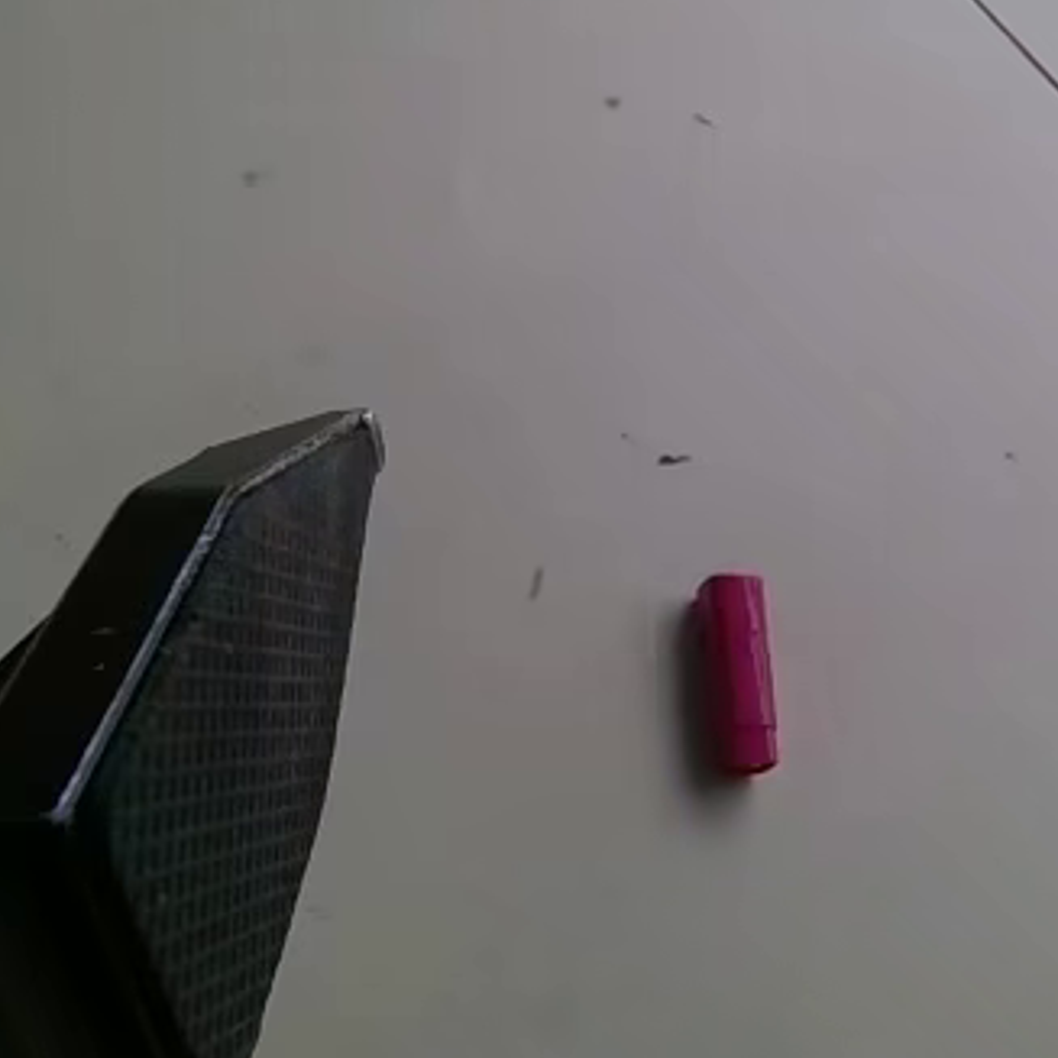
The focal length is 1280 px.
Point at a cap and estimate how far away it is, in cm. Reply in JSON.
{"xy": [739, 674], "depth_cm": 20.3}
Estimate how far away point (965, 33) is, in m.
0.337
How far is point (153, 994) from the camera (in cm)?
6.3
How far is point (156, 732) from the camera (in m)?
0.064
